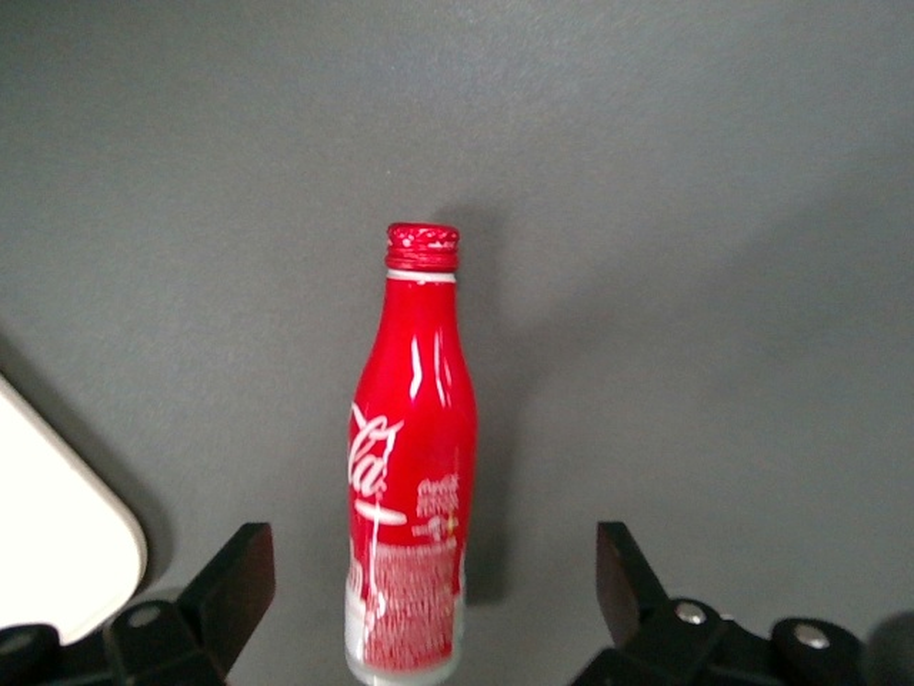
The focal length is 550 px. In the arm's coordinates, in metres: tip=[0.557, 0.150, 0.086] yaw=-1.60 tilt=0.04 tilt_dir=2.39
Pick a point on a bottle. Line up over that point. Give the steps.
Bottle: pixel (412, 479)
Where the gripper would land: (436, 491)
Error right in the image: about -0.007 m
Error up in the image: about 0.005 m
Image right, in the arm's axes = (cos(yaw), sin(yaw)) = (cos(-1.60), sin(-1.60)) = (-0.029, -1.000)
Image up, in the arm's axes = (-sin(yaw), cos(yaw)) = (1.000, -0.029)
Move = error right * image right + error up * image up = -0.007 * (-0.029, -1.000) + 0.005 * (1.000, -0.029) = (0.005, 0.007) m
Goal = tip + move = (0.557, 0.150) + (0.005, 0.007) = (0.562, 0.157) m
Length of the move = sqrt(0.005^2 + 0.007^2) = 0.009 m
Already lined up (within 0.02 m)? 0.009 < 0.02, so yes
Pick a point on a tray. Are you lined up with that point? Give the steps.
Tray: pixel (59, 532)
Where the gripper would land: (436, 491)
Error right in the image: about -0.182 m
Error up in the image: about -0.046 m
Image right, in the arm's axes = (cos(yaw), sin(yaw)) = (cos(-1.60), sin(-1.60)) = (-0.029, -1.000)
Image up, in the arm's axes = (-sin(yaw), cos(yaw)) = (1.000, -0.029)
Move = error right * image right + error up * image up = -0.182 * (-0.029, -1.000) + (-0.046) * (1.000, -0.029) = (-0.041, 0.183) m
Goal = tip + move = (0.557, 0.150) + (-0.041, 0.183) = (0.516, 0.333) m
Length of the move = sqrt((-0.041)^2 + 0.183^2) = 0.188 m
Lined up (within 0.02 m)? 0.188 >= 0.02, so no
